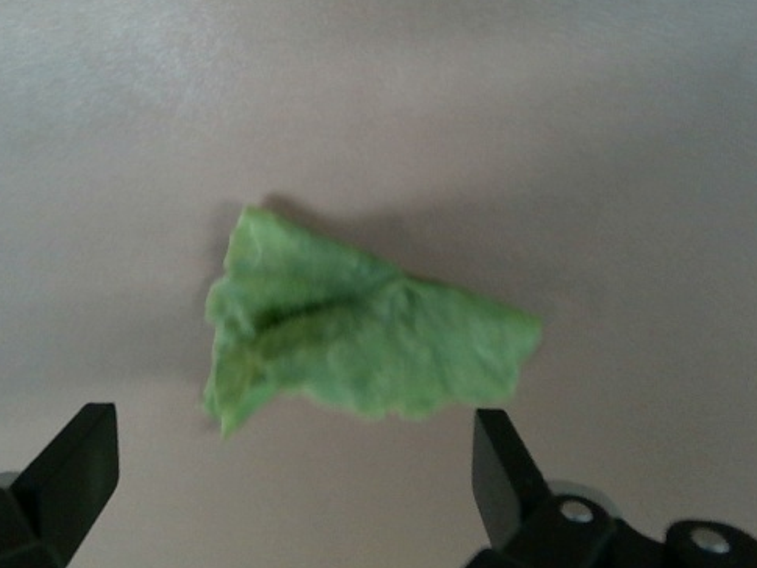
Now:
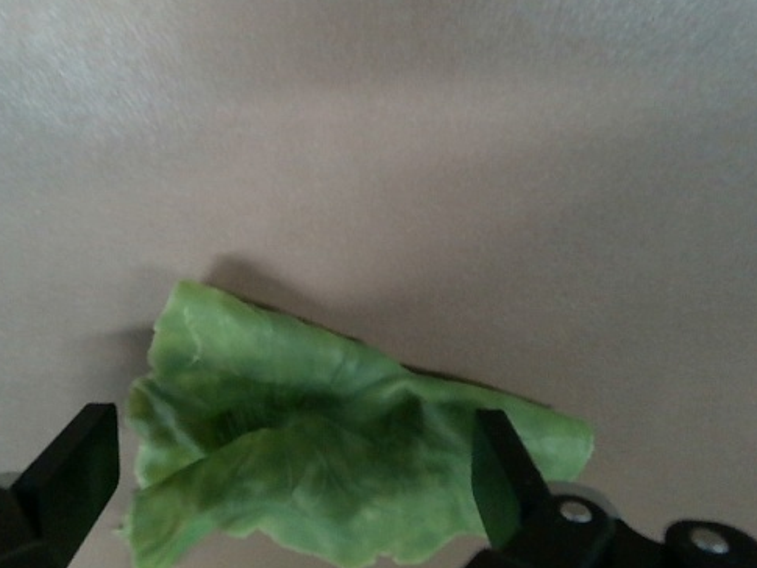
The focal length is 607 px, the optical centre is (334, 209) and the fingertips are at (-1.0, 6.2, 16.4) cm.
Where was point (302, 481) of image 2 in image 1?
[331, 354]
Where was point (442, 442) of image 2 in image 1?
[433, 326]
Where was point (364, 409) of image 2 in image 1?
[375, 300]
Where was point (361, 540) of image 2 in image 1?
[375, 398]
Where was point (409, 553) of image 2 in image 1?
[410, 411]
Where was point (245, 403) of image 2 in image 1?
[292, 300]
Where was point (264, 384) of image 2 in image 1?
[304, 281]
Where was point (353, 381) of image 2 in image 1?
[367, 279]
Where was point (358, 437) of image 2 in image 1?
[372, 321]
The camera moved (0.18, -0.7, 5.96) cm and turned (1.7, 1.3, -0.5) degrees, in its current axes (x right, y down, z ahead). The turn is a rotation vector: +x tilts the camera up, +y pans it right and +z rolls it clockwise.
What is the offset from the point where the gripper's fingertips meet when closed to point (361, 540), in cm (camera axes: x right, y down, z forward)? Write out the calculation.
In image 1: (375, 398)
Lens distortion: small
Corrected for the turn = (375, 398) rotated by (-1.7, -1.3, 0.5) degrees = (360, 418)
Disparity in y = 418 - 540 = -122 px
Pixels from centre = 418 - 209 = 209 px
Depth = (focal length * move down - pixels from centre * move ahead) / disparity = (607 * (-0.7) - 209 * 5.96) / (-122) = (-424.9 - 1245.64) / (-122) = -1670.54 / (-122) = 13.7 cm
Right of the camera = (x - centre x) * depth / focal length = (361 - 334) * 13.7 / 607 = 0.6 cm
Down from the camera = (y - centre y) * depth / focal length = (540 - 209) * 13.7 / 607 = 7.5 cm
From the fingertips = (right, down, depth) - fingertips = (0.6, 7.5, 13.7) - (-1.0, 6.2, 16.4) = (1.6, 1.3, -2.7) cm
Between the fingers? maybe
